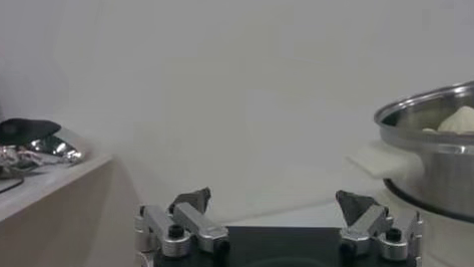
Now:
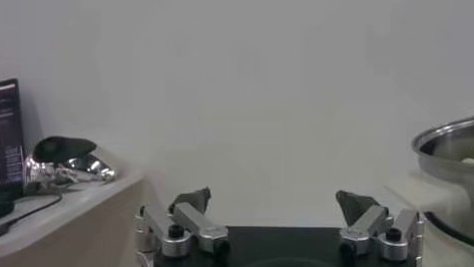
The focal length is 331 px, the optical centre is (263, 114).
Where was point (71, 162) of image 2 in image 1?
[34, 144]
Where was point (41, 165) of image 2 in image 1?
[2, 148]
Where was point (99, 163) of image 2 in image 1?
[65, 145]
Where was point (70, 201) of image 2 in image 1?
[33, 183]
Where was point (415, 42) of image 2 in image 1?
[383, 19]
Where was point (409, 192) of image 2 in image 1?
[369, 161]
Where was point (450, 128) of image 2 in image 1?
[412, 102]
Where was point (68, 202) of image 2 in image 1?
[30, 184]
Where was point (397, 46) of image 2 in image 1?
[365, 23]
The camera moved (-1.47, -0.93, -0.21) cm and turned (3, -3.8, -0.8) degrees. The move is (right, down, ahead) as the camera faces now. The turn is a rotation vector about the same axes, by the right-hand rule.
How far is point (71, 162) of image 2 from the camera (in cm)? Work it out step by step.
Match in image 1: (34, 144)
Lens distortion: small
Corrected for the turn = (34, 144) rotated by (-3, 3.8, 0.8) degrees = (63, 157)
Disparity in x = 63 − 71 = -8 px, too small to triangulate
Depth by eye ≈ 63.4 cm
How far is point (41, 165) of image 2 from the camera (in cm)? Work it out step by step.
Match in image 1: (2, 148)
Lens distortion: small
Corrected for the turn = (2, 148) rotated by (-3, 3.8, 0.8) degrees = (34, 160)
Disparity in x = 34 − 41 = -7 px, too small to triangulate
Depth by eye ≈ 63.7 cm
